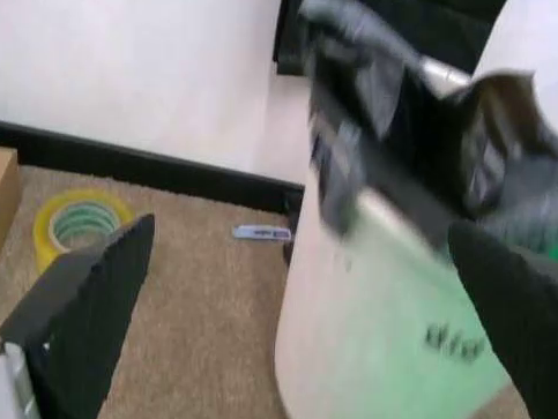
Prompt: Tell me how far it is between the point at [259, 68] and the point at [58, 134].
(A) 32.4 cm (B) 17.4 cm
Response: A

Prompt: How long would a straight line from the point at [193, 172] to the point at [239, 79] be?
(A) 6.8 cm (B) 3.1 cm (C) 14.6 cm
Response: C

Prompt: Which is nearer to us in this shot, the point at [193, 172] or the point at [30, 376]?
(A) the point at [30, 376] (B) the point at [193, 172]
Response: A

Prompt: Find the distance between the point at [259, 68] and the camera.
(A) 57.8 cm (B) 41.0 cm
Response: A

Prompt: What's the depth to the point at [239, 79]?
(A) 58.0 cm (B) 36.9 cm
Response: A

